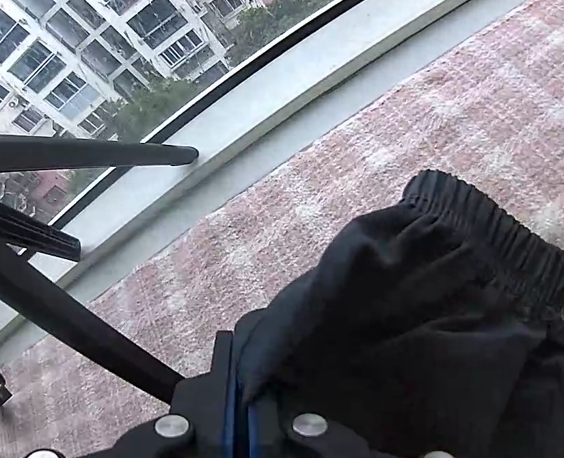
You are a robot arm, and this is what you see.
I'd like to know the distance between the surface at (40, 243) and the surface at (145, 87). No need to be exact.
122 millimetres
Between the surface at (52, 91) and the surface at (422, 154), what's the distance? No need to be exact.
225 millimetres
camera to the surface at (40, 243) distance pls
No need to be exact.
216 millimetres
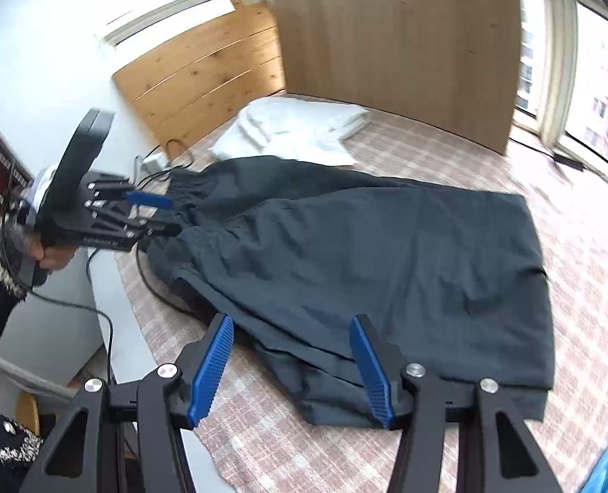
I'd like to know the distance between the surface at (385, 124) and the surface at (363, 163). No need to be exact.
120 millimetres
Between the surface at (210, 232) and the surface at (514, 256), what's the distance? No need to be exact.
371 millimetres
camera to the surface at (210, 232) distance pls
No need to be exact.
319 millimetres
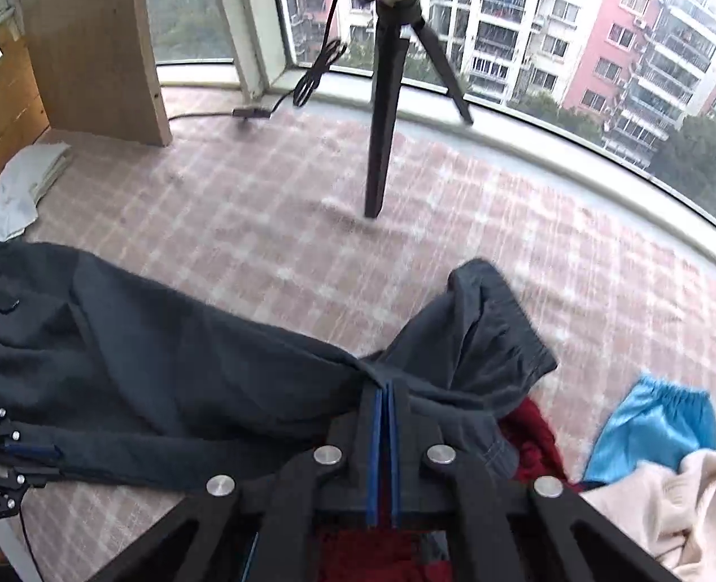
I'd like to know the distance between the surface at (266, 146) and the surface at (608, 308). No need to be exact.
389 millimetres
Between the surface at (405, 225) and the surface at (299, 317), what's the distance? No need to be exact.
122 millimetres
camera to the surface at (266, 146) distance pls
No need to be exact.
361 millimetres
